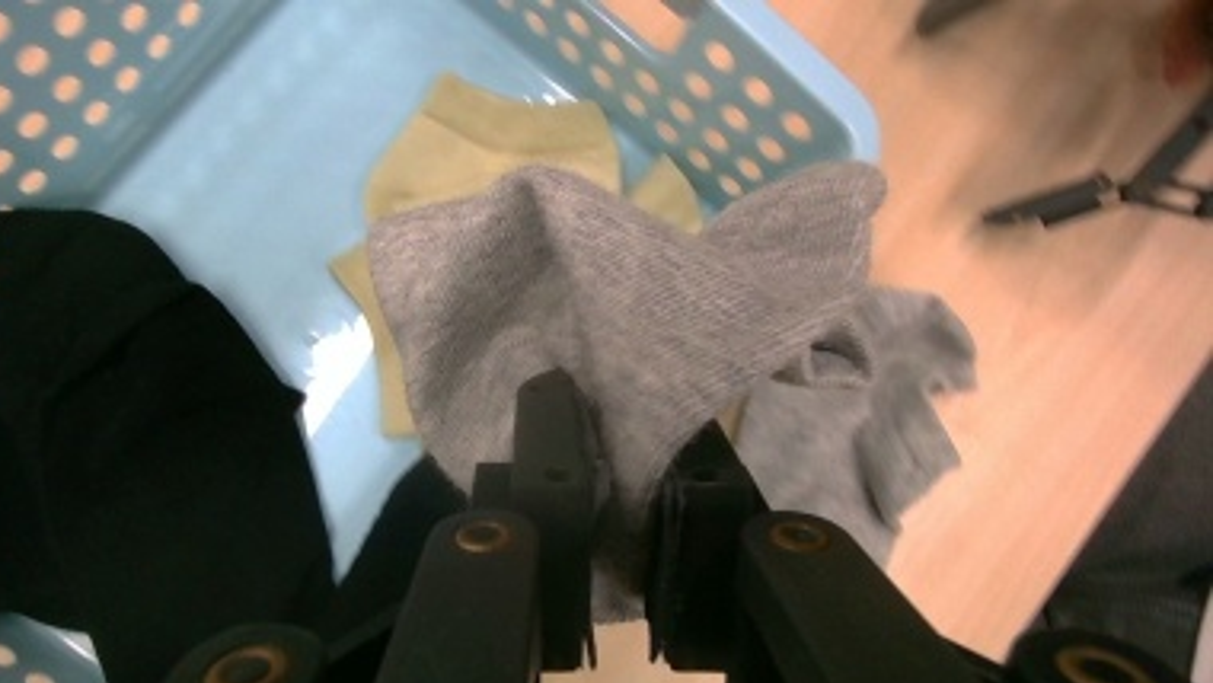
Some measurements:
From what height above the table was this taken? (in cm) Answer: Approximately 25.9 centimeters.
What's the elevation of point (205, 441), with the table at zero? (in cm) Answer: Approximately 1.8 centimeters.
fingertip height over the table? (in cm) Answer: Approximately 14.7 centimeters.
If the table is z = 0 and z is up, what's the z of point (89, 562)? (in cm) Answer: Approximately 1.7 centimeters.
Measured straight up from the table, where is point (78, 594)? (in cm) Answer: Approximately 1.7 centimeters.
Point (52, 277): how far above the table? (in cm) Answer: Approximately 2.2 centimeters.
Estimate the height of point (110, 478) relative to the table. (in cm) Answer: Approximately 2.0 centimeters.
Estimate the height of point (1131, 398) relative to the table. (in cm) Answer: Approximately 0.0 centimeters.
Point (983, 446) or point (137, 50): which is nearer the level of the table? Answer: Point (983, 446).
